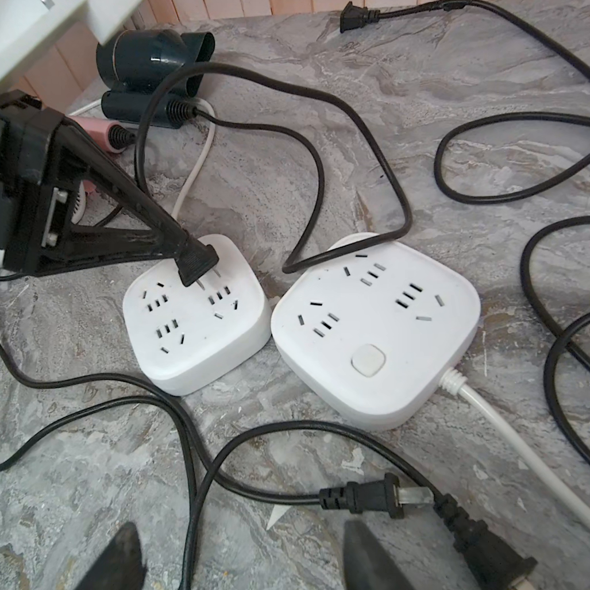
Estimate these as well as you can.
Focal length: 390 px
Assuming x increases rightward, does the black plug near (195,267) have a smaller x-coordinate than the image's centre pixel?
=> yes
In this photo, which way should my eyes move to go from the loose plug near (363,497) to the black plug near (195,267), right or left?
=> left
